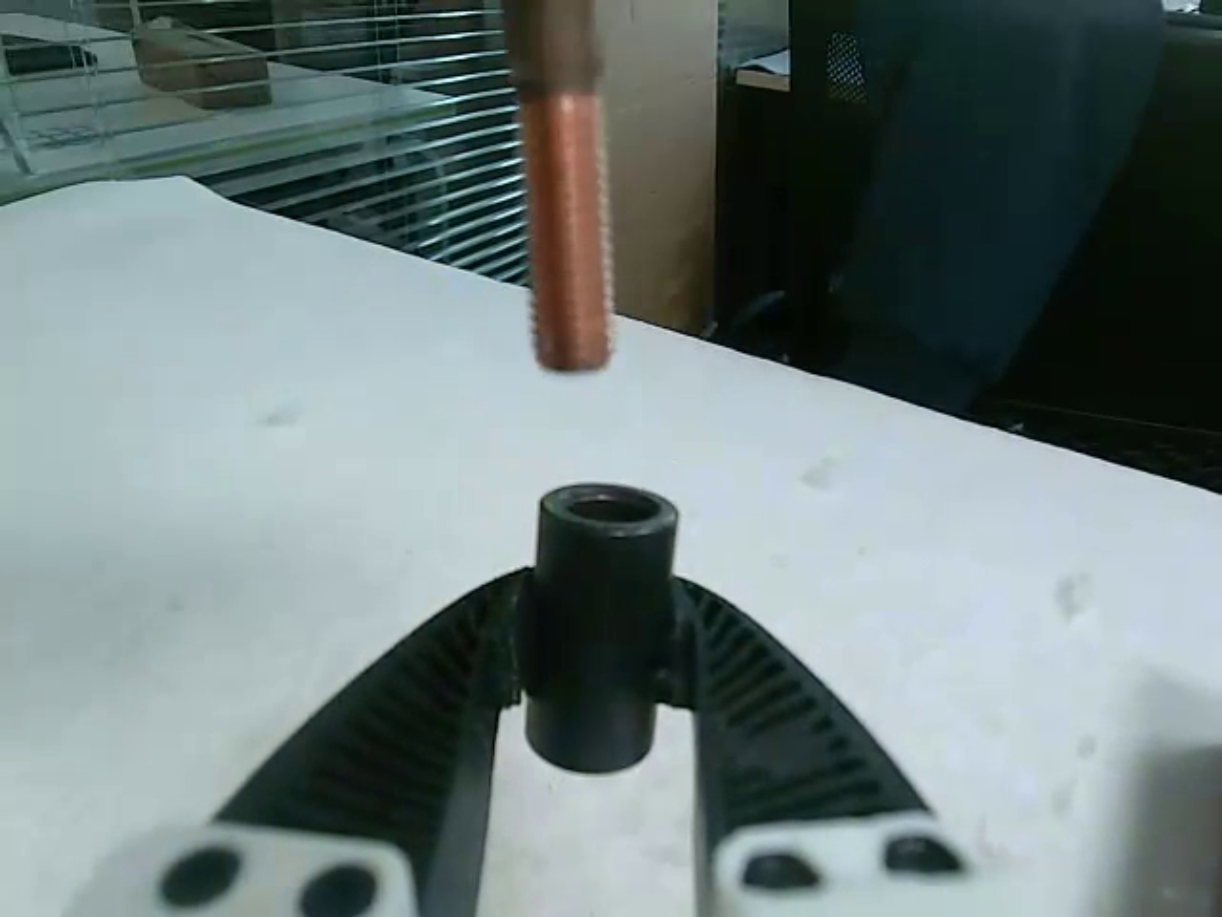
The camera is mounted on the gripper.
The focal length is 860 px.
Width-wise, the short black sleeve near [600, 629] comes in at 2.3 cm.
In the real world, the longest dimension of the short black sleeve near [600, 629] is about 4.3 cm.
